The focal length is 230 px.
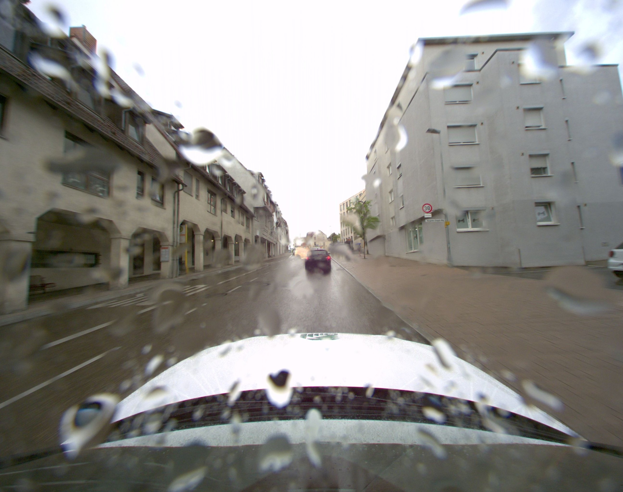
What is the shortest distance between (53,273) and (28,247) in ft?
15.2

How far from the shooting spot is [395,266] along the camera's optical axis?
15129 millimetres

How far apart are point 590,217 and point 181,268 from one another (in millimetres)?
25707

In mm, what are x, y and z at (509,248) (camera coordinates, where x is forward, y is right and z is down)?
(13356, 11078, 201)

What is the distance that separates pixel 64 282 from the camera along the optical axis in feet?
35.0

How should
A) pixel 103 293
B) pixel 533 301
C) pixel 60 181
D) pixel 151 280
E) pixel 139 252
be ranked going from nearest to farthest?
1. pixel 533 301
2. pixel 60 181
3. pixel 103 293
4. pixel 151 280
5. pixel 139 252

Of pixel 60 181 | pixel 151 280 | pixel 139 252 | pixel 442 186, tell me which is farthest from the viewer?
pixel 139 252

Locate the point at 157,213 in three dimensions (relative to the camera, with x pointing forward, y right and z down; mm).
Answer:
(12746, -8664, -1667)

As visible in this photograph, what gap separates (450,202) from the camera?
14246 mm

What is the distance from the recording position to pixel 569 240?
1264 cm

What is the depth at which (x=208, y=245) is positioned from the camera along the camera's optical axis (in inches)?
1008

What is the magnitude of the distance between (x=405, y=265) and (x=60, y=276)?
18.0 metres

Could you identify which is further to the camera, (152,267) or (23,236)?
(152,267)

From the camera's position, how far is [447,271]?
38.9 feet

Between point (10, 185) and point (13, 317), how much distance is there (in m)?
3.62

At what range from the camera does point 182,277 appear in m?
14.1

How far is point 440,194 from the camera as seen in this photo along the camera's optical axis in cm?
1429

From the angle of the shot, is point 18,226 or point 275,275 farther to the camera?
point 275,275

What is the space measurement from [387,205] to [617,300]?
20.9 m

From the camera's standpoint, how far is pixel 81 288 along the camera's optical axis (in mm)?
10652

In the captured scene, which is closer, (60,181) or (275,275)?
(60,181)

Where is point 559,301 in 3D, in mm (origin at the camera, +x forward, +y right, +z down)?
(5273, 5510, 1278)

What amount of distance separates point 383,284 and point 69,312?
1032 cm
